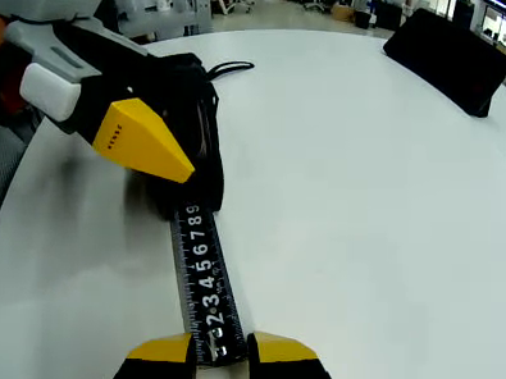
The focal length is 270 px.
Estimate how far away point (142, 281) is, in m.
0.148
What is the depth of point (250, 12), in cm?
363.4
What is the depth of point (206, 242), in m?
0.144
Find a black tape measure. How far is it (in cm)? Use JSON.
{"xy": [213, 322], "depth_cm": 11.6}
